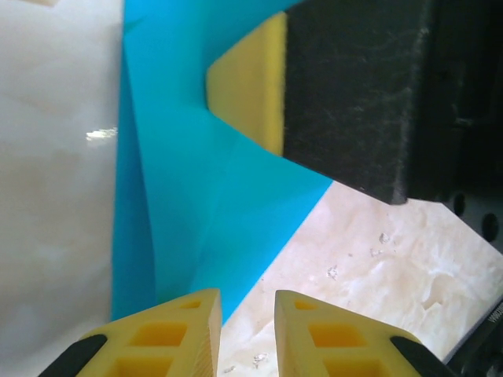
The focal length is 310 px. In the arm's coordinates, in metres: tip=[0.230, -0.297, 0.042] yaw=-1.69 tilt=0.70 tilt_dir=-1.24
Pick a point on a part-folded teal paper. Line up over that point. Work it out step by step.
Part-folded teal paper: pixel (210, 206)
Where the gripper would land: (202, 271)
Error right in the image ≈ 0.004 m
Error up in the image ≈ 0.025 m
Image right, in the arm's axes = (cos(yaw), sin(yaw)) = (cos(-1.69), sin(-1.69)) = (-0.119, -0.993)
Image up, in the arm's axes = (-sin(yaw), cos(yaw)) = (0.993, -0.119)
Move = error right × image right + error up × image up = 0.004 × (-0.119, -0.993) + 0.025 × (0.993, -0.119) = (0.024, -0.007) m
New position = tip + move = (0.230, -0.297) + (0.024, -0.007) = (0.254, -0.304) m
Distance to move = √(0.024² + (-0.007)²) = 0.025 m
Lined up before the move (within 0.02 m)? 0.025 ≥ 0.02, so no
